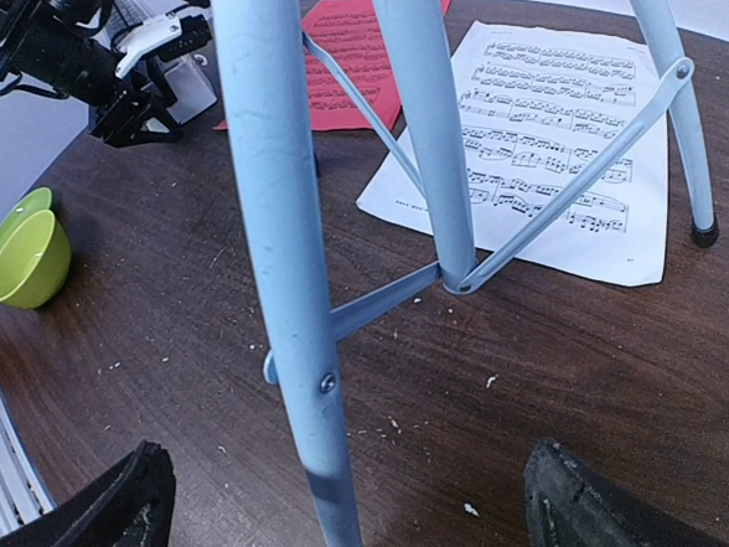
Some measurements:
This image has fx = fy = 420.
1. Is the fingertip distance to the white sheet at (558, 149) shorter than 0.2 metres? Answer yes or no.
No
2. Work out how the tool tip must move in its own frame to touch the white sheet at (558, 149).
Right 0.160 metres, up 0.041 metres, forward 0.224 metres
